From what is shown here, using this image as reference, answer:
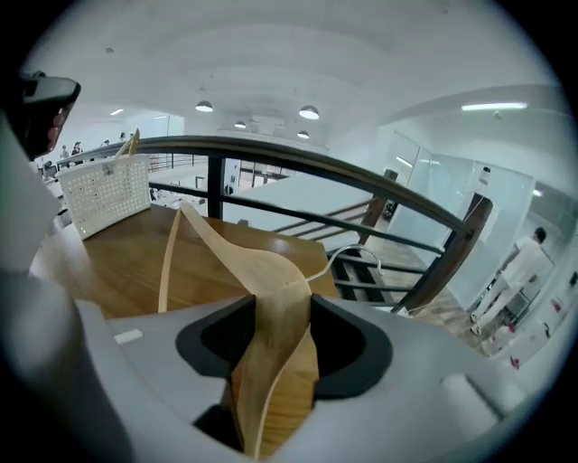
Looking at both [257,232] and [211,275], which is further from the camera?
[257,232]

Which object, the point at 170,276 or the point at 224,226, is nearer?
the point at 170,276

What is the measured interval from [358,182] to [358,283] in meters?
0.597

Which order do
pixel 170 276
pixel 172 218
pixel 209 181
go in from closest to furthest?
pixel 170 276, pixel 172 218, pixel 209 181

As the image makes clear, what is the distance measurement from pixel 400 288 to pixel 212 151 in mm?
1325

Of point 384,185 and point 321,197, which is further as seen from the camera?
point 321,197

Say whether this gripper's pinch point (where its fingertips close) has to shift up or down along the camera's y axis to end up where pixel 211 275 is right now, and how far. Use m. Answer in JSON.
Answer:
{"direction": "down", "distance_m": 0.050}

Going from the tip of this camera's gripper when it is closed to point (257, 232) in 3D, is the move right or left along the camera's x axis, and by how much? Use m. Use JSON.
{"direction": "left", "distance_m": 0.087}

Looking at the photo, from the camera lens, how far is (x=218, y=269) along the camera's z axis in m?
0.291

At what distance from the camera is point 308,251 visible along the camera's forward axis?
0.429 meters

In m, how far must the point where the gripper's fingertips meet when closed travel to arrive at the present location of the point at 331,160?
0.472

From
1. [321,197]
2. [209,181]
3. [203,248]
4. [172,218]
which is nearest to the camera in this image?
[203,248]

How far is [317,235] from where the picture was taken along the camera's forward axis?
218.7 centimetres

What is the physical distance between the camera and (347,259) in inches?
25.56

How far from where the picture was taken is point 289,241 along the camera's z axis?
455 millimetres

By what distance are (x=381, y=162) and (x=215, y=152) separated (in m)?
3.318

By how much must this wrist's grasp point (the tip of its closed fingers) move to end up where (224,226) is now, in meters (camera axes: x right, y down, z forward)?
(-0.205, -0.060, 0.346)

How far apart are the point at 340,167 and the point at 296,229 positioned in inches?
69.61

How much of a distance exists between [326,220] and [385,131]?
319.1 centimetres

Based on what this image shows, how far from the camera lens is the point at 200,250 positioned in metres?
0.324

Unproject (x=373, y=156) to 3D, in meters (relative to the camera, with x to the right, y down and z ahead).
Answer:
(1.912, -1.552, 2.460)

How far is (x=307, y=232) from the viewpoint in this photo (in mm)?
2150

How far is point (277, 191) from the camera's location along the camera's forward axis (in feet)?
6.528

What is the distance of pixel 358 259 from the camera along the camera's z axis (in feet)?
2.174

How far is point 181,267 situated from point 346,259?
2.213 ft

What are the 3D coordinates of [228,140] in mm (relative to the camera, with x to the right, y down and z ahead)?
(-205, -321, 428)

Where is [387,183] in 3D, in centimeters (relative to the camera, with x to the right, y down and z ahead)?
(40.0, -17.7, 44.4)
